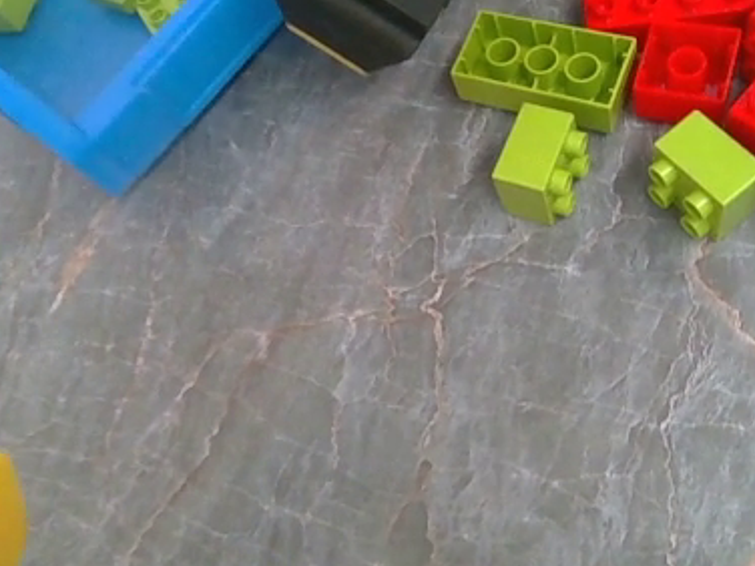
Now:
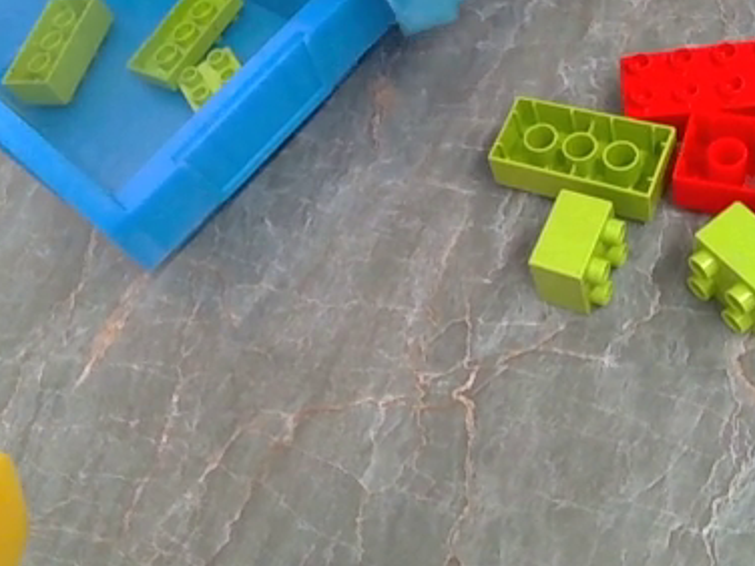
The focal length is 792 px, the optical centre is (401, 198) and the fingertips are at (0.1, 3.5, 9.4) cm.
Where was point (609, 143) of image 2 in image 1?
[571, 55]
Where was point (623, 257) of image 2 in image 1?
[585, 169]
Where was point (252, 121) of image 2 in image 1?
[212, 42]
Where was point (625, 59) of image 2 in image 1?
out of view
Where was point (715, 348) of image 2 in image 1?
[674, 253]
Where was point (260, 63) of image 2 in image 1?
out of view
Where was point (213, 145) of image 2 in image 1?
[174, 68]
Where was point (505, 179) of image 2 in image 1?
[468, 94]
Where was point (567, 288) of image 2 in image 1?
[530, 200]
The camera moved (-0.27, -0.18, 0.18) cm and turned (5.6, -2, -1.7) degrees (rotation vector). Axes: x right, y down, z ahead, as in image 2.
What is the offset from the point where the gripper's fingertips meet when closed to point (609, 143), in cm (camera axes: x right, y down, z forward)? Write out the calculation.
In image 1: (571, 55)
Lens distortion: small
With the camera's turn undone = (571, 55) rotated by (-5.6, 2, 1.7) degrees = (601, 138)
Parallax in x = 601 − 609 = -8 px, too small to triangulate
Depth by eye ≈ 31.2 cm
Right of the camera = (x − centre x) × depth ÷ focal length = (609 − 401) × 31.2 ÷ 792 = 8.2 cm
Down from the camera = (y − centre y) × depth ÷ focal length = (143 − 198) × 31.2 ÷ 792 = -2.2 cm
Offset = (right, down, depth) − fingertips = (8.2, -2.2, 31.2) − (0.1, 3.5, 9.4) = (8.1, -5.7, 21.8) cm
Between the fingers? no
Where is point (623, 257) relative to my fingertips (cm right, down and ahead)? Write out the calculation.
In image 1: (585, 169)
Lens distortion: small
With the camera's turn undone = (585, 169) rotated by (-5.6, 2, 1.7) degrees = (614, 253)
Parallax in x = 614 − 623 = -9 px, too small to triangulate
Depth by eye ≈ 28.5 cm
Right of the camera = (x − centre x) × depth ÷ focal length = (623 − 401) × 28.5 ÷ 792 = 8.0 cm
Down from the camera = (y − centre y) × depth ÷ focal length = (257 − 198) × 28.5 ÷ 792 = 2.1 cm
Offset = (right, down, depth) − fingertips = (8.0, 2.1, 28.5) − (0.1, 3.5, 9.4) = (7.9, -1.4, 19.1) cm
Between the fingers? no
